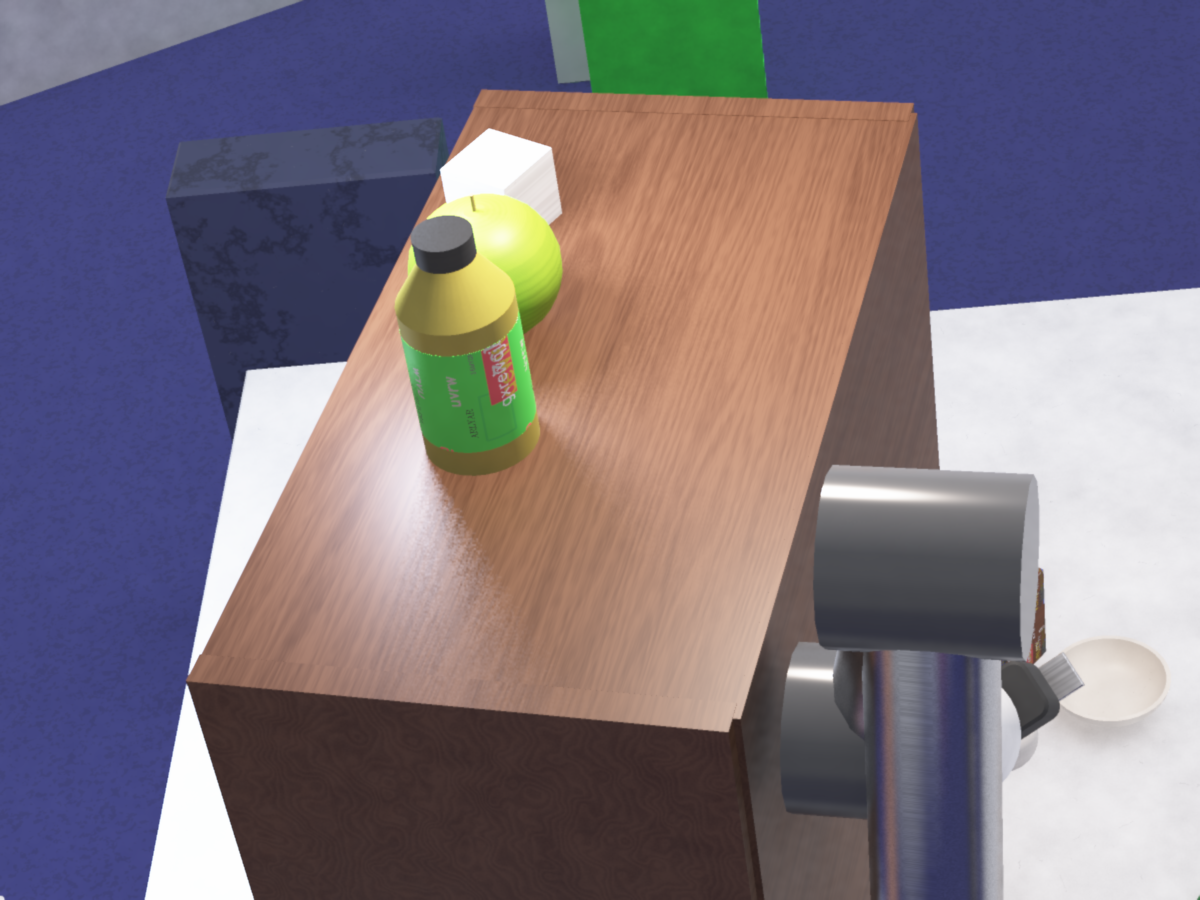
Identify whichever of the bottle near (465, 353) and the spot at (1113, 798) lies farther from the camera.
That's the spot at (1113, 798).
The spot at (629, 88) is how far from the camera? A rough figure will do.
The spot at (629, 88) sits about 400 cm away.
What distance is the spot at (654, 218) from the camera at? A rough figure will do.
Depth: 153 cm.
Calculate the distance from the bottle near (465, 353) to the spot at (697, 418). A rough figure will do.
I'd say 13 cm.
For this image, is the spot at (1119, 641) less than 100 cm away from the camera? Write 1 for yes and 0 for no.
0
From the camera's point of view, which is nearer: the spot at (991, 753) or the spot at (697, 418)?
The closer one is the spot at (991, 753).
